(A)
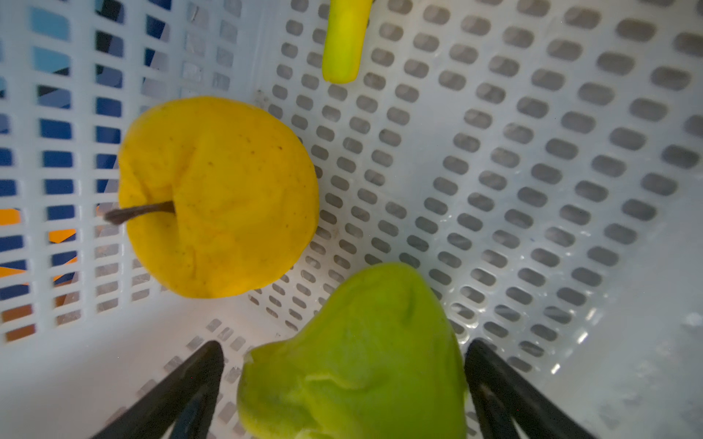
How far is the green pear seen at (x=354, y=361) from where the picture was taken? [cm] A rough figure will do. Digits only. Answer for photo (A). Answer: 8
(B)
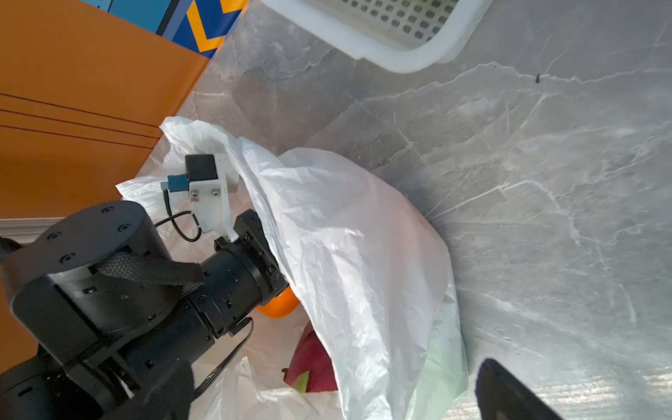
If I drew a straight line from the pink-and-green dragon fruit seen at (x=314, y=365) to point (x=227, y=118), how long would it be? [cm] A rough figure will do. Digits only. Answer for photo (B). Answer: 39
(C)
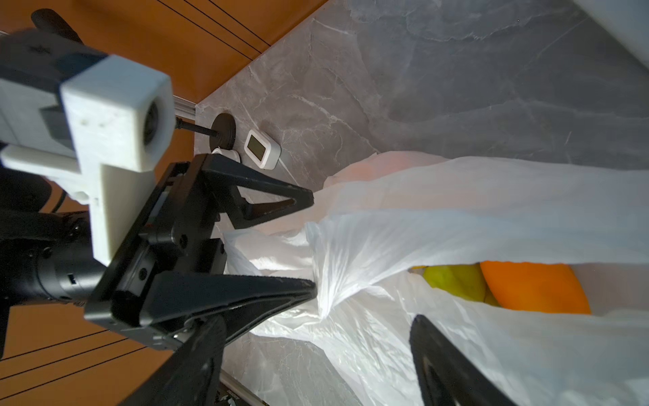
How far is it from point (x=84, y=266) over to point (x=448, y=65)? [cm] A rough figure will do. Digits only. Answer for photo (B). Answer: 31
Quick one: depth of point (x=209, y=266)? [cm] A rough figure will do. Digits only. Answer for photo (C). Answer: 16
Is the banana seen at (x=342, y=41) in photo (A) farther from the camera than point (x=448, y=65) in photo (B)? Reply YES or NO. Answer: NO.
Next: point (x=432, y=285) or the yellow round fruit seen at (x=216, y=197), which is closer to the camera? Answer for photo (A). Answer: yellow round fruit seen at (x=216, y=197)
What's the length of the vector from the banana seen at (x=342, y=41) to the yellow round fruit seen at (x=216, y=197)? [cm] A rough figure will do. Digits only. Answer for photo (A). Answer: 8
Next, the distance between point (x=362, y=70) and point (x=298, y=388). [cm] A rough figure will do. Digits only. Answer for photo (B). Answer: 33
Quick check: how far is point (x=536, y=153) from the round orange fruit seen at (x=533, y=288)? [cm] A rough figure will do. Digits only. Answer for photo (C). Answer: 13
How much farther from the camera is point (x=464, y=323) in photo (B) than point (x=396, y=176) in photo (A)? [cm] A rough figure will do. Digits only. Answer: 16
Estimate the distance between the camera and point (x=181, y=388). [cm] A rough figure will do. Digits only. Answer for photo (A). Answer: 7
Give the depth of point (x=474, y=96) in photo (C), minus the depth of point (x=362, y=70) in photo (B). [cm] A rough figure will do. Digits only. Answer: -7
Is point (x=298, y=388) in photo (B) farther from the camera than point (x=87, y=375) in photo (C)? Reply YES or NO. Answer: NO.
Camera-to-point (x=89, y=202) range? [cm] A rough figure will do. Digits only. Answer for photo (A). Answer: 10
